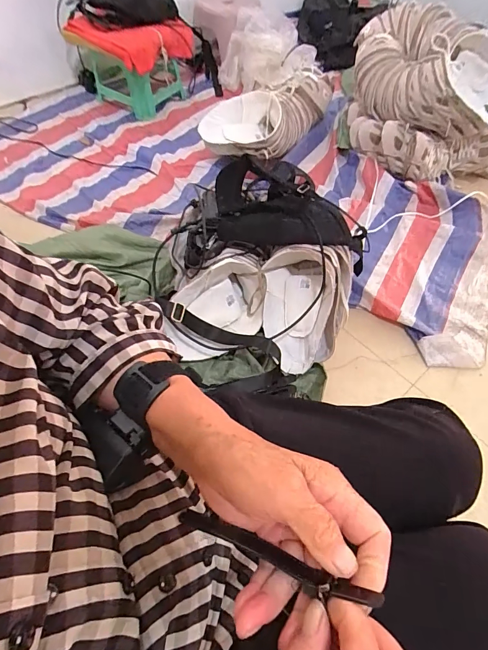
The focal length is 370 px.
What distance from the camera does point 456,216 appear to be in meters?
1.15

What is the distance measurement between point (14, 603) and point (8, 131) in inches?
67.61

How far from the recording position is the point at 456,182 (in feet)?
4.23

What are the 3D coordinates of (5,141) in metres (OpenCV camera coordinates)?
(-0.829, -0.629, 1.468)

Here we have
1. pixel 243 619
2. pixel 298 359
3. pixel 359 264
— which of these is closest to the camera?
pixel 243 619

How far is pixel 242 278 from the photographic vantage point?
872 mm

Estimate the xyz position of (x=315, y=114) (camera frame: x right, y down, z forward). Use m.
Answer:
(0.266, -0.744, 1.390)

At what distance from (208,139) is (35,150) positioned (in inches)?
24.97

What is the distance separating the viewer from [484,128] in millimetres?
1124

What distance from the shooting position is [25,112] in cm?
155.9

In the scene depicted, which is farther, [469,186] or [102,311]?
[469,186]

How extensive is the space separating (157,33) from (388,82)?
883mm

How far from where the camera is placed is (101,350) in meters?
0.29

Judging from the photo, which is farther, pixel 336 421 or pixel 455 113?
pixel 455 113

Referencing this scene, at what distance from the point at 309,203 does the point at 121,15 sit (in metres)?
1.27

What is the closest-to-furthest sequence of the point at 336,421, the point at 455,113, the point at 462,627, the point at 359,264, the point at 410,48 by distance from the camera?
the point at 462,627
the point at 336,421
the point at 359,264
the point at 455,113
the point at 410,48

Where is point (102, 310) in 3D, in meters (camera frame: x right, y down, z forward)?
(-0.111, -0.008, 0.307)

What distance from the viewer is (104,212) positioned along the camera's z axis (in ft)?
3.82

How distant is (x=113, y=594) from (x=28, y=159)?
1527 mm

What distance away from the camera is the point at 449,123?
1115 millimetres

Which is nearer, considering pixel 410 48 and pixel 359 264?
pixel 359 264

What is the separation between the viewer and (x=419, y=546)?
0.892ft

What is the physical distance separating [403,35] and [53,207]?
3.957ft
